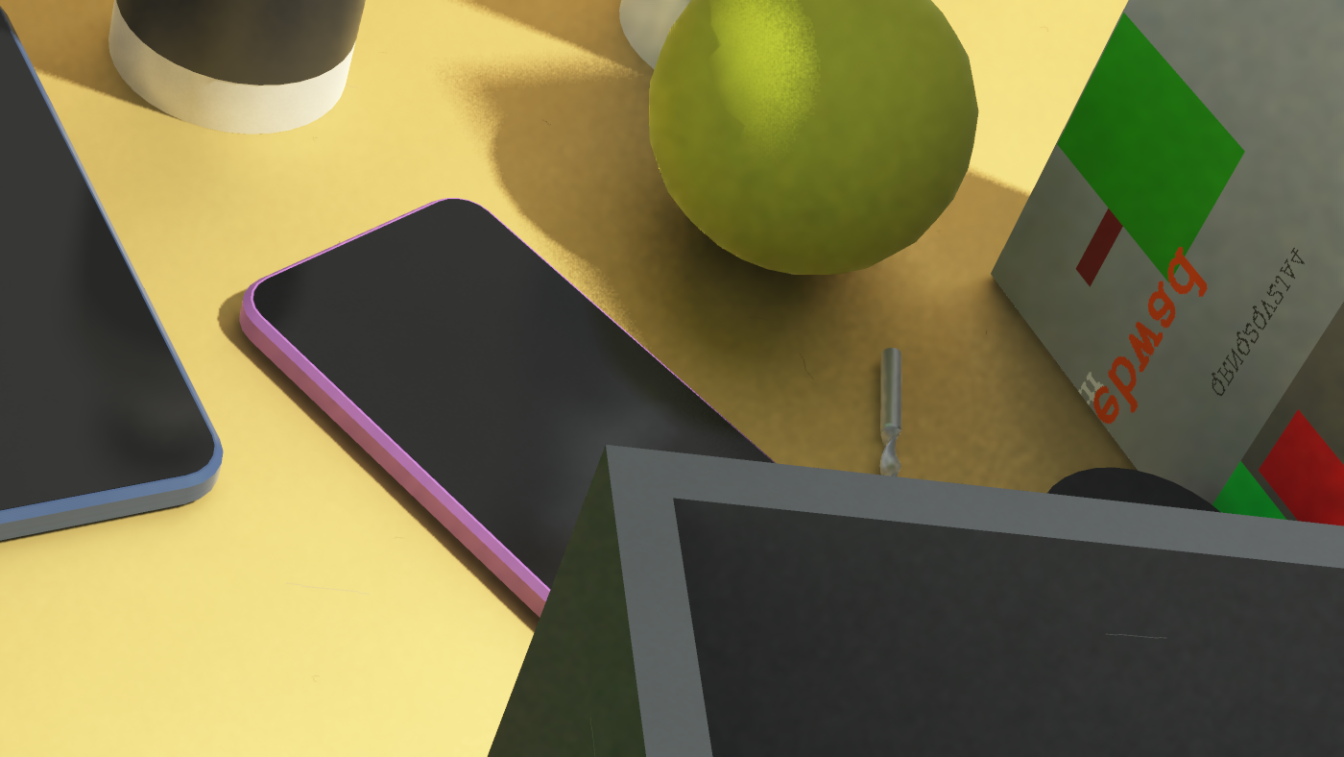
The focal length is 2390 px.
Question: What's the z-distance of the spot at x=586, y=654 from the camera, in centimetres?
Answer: About 35.1 cm.

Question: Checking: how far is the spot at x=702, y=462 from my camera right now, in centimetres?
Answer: The depth is 35.7 cm.

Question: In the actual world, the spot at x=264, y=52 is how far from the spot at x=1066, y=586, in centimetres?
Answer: About 25.7 cm apart.

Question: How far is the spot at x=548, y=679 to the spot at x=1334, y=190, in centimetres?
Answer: About 22.4 cm apart.

